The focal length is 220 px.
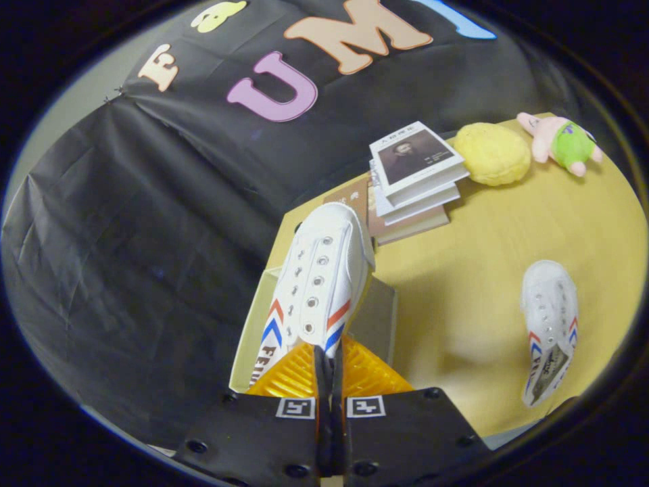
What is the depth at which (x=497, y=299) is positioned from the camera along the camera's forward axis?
24.8 cm

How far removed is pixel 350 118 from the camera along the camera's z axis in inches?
26.67

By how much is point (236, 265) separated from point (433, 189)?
85.3 centimetres

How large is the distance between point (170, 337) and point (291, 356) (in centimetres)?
87.3

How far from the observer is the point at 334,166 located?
0.894 m

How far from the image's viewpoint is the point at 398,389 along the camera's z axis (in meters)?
0.074

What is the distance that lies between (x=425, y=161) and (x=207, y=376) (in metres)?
1.122

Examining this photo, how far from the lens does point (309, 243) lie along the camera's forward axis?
0.163 m

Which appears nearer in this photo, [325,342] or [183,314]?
[325,342]

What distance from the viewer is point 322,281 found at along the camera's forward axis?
14.1 centimetres

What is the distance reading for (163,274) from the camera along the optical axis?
71.0 cm

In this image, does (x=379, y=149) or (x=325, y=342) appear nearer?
(x=325, y=342)

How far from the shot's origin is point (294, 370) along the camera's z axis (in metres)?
0.096

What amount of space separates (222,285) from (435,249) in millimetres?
838

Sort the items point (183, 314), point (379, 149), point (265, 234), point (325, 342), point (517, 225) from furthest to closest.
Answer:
point (265, 234), point (183, 314), point (379, 149), point (517, 225), point (325, 342)

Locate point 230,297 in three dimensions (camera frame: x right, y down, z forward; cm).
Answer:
(-41.0, 26.4, 88.2)

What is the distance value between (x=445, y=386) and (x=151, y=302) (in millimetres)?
947

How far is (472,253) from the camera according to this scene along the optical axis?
32.3 cm

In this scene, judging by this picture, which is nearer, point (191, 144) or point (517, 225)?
point (517, 225)

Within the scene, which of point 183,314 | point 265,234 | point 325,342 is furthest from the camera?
point 265,234

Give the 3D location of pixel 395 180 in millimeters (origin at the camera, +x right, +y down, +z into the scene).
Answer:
(136, -142, 400)

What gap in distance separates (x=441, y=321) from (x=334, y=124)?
78.6 cm

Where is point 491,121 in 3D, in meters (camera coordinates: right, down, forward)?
(0.548, -0.480, 0.465)
